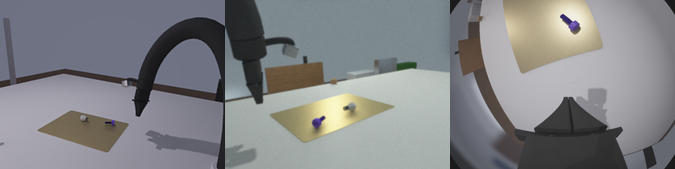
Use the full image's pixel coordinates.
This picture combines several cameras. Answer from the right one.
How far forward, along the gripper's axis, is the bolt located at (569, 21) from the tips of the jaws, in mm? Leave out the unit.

70

